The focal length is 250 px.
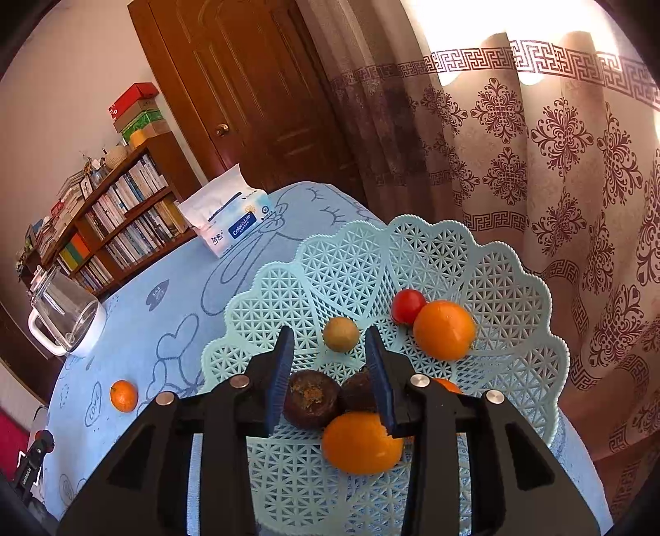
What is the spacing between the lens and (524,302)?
0.383 ft

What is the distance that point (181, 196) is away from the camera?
1.037 m

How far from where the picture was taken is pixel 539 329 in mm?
100

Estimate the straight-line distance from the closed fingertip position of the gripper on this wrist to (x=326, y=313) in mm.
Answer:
78

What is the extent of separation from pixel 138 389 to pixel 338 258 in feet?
0.949

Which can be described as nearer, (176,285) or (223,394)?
(223,394)

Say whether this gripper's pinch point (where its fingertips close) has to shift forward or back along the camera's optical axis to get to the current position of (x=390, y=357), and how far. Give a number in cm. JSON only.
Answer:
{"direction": "back", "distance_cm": 3.7}

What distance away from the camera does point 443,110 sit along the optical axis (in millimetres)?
504

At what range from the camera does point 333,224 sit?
319 mm

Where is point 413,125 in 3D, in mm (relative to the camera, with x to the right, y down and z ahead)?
(294, -493, 729)

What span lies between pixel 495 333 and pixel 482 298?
2.7 centimetres

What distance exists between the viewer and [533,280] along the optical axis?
4.38 inches

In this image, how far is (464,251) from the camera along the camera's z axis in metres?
0.163

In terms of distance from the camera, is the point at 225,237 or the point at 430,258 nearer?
the point at 430,258

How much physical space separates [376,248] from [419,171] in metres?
0.769

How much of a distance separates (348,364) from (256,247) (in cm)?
23.1

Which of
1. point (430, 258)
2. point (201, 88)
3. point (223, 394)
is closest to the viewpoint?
point (223, 394)

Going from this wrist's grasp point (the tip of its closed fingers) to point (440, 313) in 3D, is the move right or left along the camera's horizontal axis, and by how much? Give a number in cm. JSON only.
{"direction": "right", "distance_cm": 6.7}

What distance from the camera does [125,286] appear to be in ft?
1.538

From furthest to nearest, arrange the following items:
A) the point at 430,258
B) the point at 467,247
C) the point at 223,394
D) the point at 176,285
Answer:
the point at 176,285 > the point at 430,258 > the point at 467,247 > the point at 223,394

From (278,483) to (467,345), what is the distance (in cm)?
13.5

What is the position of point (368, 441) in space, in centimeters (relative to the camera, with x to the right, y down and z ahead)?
(2.0, 8.3, 10.2)

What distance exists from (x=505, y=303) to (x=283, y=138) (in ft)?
4.146

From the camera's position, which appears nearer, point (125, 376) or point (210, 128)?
point (125, 376)

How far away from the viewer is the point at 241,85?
0.943 m

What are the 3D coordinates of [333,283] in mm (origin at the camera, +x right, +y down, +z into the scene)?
(5, 11, 212)

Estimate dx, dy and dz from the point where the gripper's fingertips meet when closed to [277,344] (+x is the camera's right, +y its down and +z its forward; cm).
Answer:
(-2.2, -0.5, -2.5)
